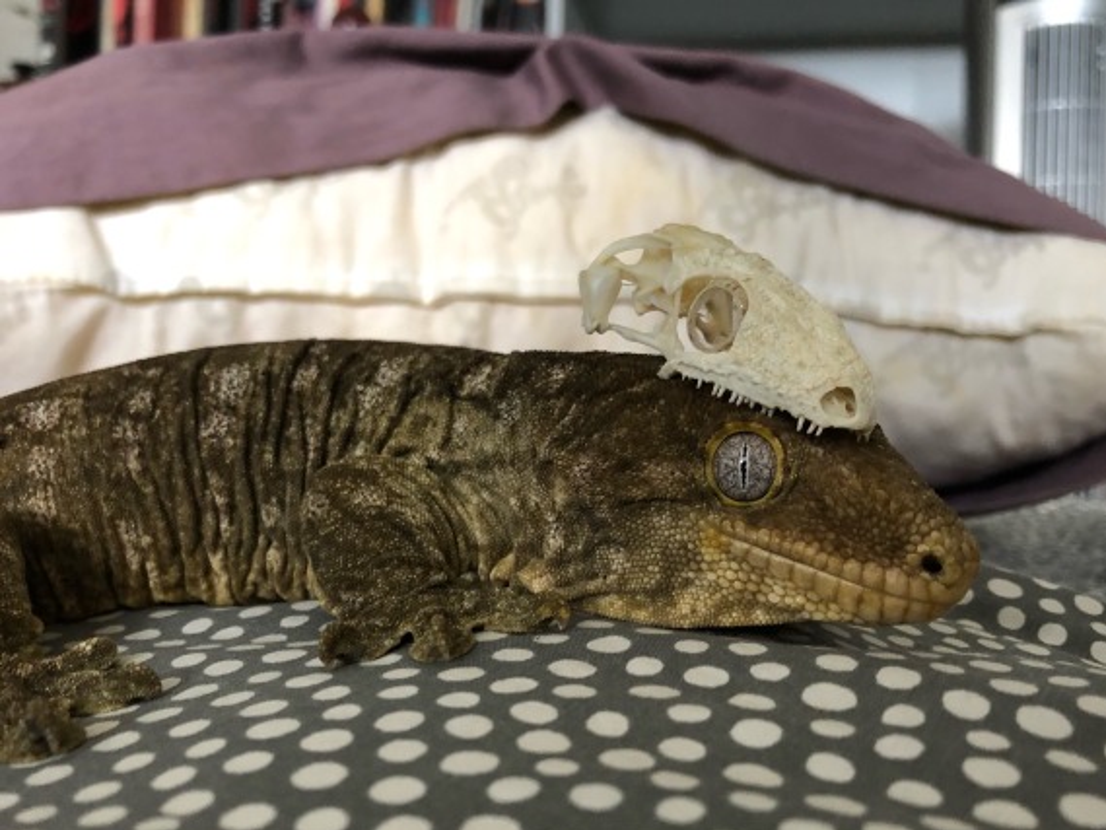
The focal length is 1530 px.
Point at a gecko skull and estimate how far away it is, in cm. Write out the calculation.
Pixel: (731, 325)
Edges: (599, 255), (871, 403)
Size in the image = √((871 − 599)² + (403 − 255)²) = 310 px
Actual size ≈ 4.0 cm
Depth = focal length × actual size / size in the image = 1530 × 4.0 / 310 = 19.7 cm
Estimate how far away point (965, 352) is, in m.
0.26
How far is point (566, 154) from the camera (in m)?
0.25
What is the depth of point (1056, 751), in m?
0.16
